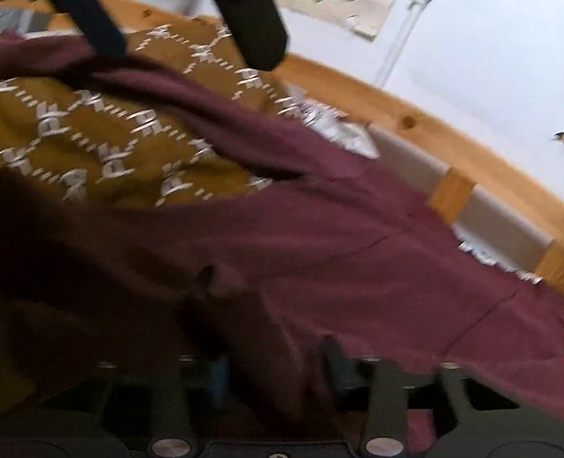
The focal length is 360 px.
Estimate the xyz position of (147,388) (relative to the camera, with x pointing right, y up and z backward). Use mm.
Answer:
(-32, -37, -76)

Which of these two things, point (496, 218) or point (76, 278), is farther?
point (496, 218)

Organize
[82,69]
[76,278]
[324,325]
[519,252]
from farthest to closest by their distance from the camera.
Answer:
1. [519,252]
2. [82,69]
3. [324,325]
4. [76,278]

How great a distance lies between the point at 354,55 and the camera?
597 mm

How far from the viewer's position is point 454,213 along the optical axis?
0.480 meters

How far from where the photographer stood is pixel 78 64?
311 mm

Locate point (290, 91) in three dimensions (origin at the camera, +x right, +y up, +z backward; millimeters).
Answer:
(14, 218, -550)

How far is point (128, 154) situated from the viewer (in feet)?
1.049

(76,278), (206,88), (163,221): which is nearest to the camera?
(76,278)

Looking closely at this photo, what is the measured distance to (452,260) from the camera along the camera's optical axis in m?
0.328

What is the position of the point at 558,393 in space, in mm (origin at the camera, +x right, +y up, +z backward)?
(202, -114, -187)

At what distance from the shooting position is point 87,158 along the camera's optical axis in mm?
292

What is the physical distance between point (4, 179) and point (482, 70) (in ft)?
2.033

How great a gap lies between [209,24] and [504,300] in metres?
0.520

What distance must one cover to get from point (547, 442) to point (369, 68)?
639mm

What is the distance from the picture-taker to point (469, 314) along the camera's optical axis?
10.60 inches

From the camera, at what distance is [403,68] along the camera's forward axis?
0.556 m

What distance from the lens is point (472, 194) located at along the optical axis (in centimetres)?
47.4

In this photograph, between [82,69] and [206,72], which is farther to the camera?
[206,72]

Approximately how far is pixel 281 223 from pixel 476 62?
1.464 ft

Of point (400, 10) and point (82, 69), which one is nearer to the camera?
point (82, 69)

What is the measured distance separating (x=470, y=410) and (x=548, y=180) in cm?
54.4

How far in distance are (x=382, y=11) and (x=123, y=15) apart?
454mm
